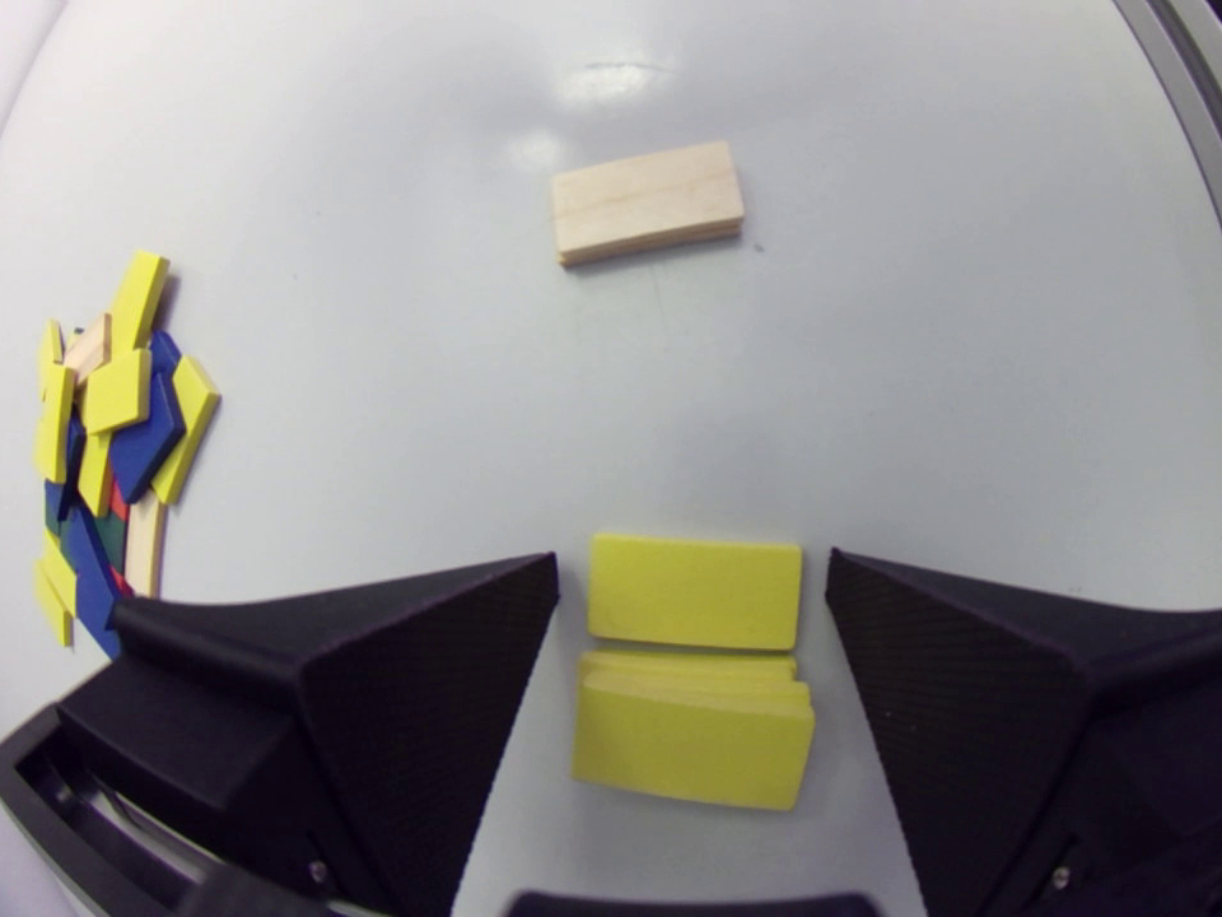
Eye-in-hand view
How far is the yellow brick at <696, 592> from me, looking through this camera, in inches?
About 4.6 in
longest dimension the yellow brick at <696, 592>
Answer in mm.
About 44 mm
